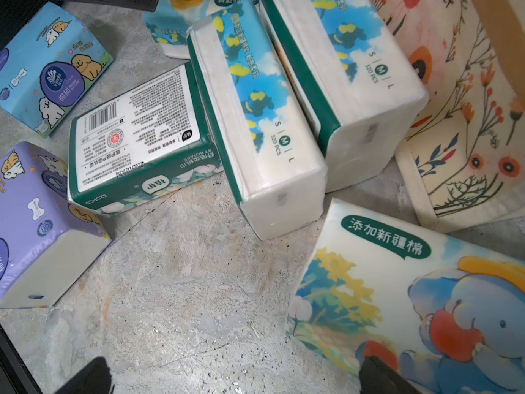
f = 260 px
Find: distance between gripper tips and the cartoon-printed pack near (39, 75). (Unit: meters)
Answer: 0.365
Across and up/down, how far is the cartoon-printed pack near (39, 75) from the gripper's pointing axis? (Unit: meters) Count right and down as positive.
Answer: -0.223, -0.101
